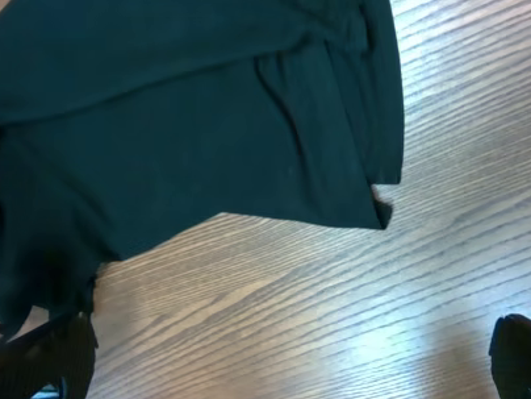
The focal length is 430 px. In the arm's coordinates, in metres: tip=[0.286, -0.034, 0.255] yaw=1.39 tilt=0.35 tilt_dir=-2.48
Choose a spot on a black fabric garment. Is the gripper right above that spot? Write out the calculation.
Black fabric garment: pixel (168, 95)
Going straight down, the gripper lands at: (380, 161)
Offset right in the image ≈ -0.189 m
Offset up in the image ≈ 0.051 m
Image right, in the arm's axes = (cos(yaw), sin(yaw)) = (cos(1.39), sin(1.39)) = (0.180, 0.984)
Image up, in the arm's axes = (-sin(yaw), cos(yaw)) = (-0.984, 0.180)
Move = offset right × image right + offset up × image up = -0.189 × (0.180, 0.984) + 0.051 × (-0.984, 0.180) = (-0.084, -0.177) m
New position = tip + move = (0.286, -0.034) + (-0.084, -0.177) = (0.202, -0.211) m
Distance to move = √((-0.084)² + (-0.177)²) = 0.196 m
Lined up (within 0.02 m)? 0.196 ≥ 0.02, so no
